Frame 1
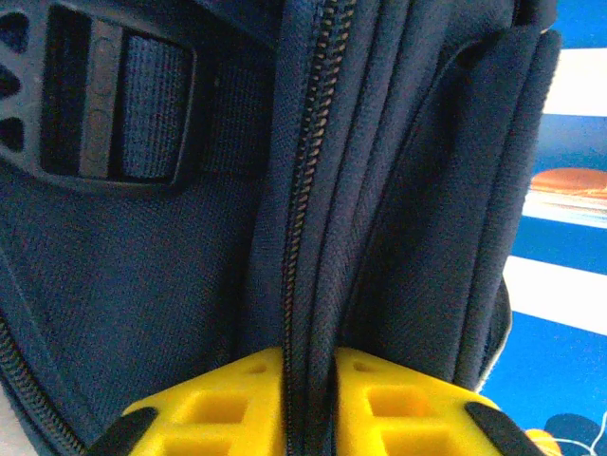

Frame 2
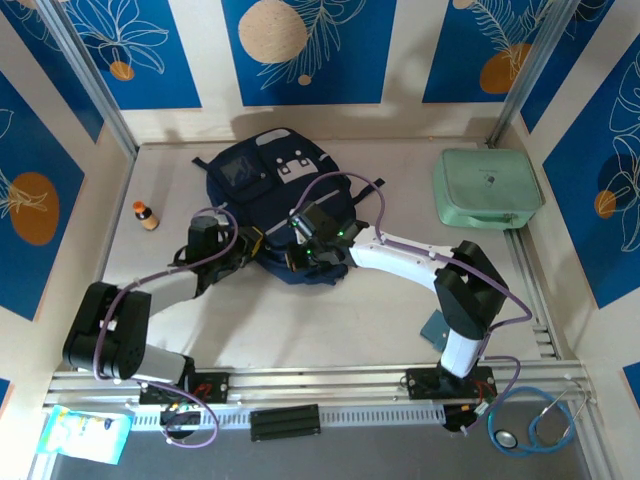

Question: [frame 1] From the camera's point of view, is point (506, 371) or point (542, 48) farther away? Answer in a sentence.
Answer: Point (506, 371) is more distant.

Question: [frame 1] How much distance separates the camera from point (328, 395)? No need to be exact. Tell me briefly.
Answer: Depth: 3in.

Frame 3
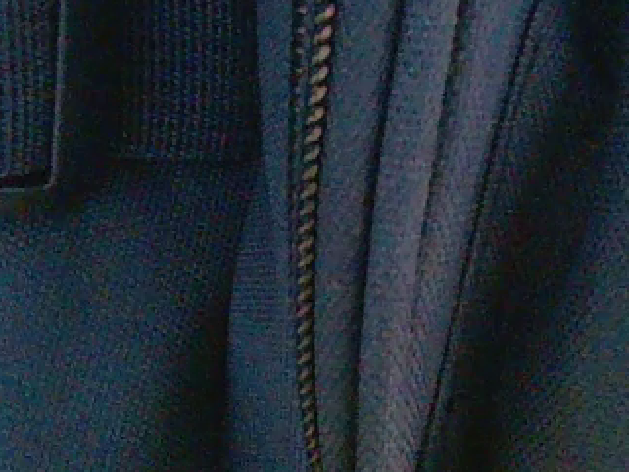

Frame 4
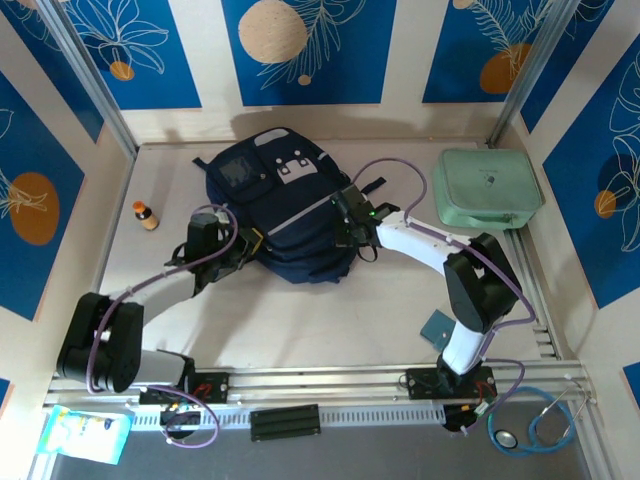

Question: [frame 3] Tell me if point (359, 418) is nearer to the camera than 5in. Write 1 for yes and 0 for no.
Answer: 1

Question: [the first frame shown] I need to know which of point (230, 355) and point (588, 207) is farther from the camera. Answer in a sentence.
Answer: My answer is point (588, 207).

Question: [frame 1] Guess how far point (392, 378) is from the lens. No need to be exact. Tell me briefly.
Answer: Somewhere near 3in.

